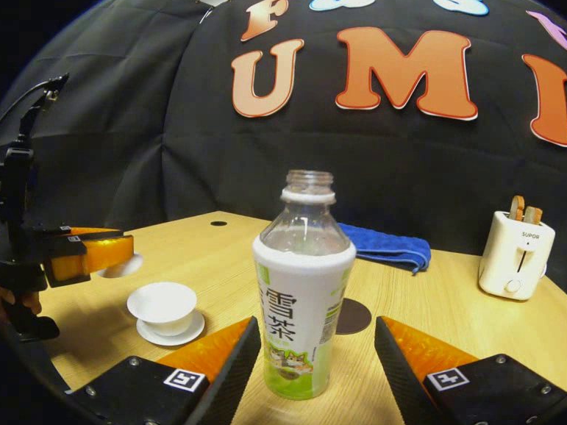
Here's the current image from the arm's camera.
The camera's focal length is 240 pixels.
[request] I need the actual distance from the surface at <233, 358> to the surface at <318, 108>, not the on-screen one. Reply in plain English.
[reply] Measured point to point, the surface at <233, 358> and the surface at <318, 108> are 65.5 cm apart.
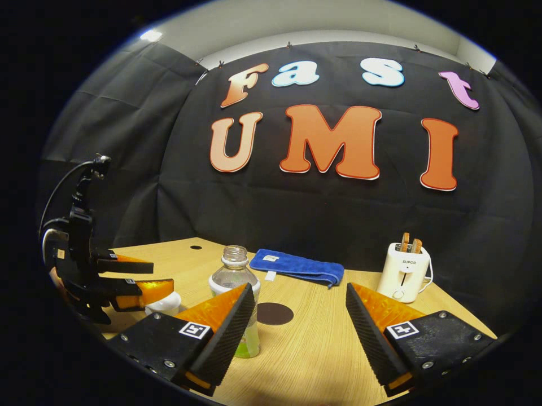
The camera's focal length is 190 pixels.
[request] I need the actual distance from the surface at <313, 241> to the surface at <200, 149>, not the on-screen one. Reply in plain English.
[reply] Measured point to point, the surface at <313, 241> and the surface at <200, 149> are 75.4 cm apart.
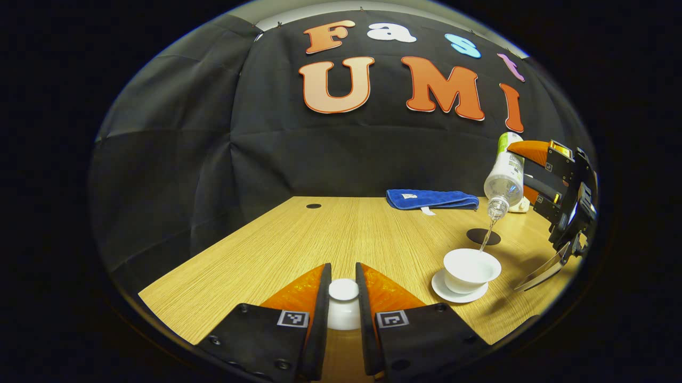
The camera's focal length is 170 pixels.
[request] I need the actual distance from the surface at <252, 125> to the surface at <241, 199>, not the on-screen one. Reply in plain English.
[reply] Measured point to point, the surface at <252, 125> and the surface at <241, 199> are 37.2 cm apart.
